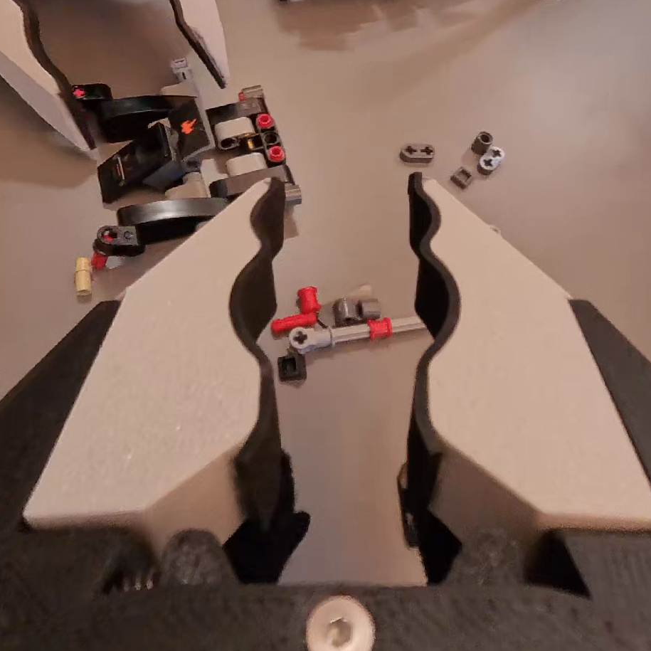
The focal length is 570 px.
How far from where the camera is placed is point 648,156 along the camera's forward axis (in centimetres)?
26.4

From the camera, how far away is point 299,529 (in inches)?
7.23

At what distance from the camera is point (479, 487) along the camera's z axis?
7.1cm

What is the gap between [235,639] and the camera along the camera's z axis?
0.178ft

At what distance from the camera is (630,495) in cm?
6.7

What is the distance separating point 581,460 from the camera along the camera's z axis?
0.232 ft

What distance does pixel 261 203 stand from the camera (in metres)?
0.12

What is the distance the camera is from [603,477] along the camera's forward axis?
0.226 ft
